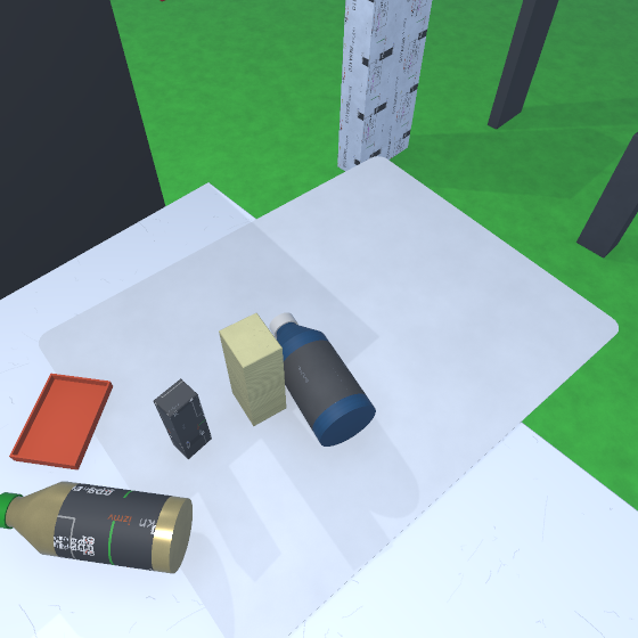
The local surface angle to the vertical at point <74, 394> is 90 degrees.
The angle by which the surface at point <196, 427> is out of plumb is 0 degrees.
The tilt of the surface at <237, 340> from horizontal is 0 degrees.
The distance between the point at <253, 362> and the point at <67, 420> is 9 in.
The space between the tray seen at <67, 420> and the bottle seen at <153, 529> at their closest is 1 in.
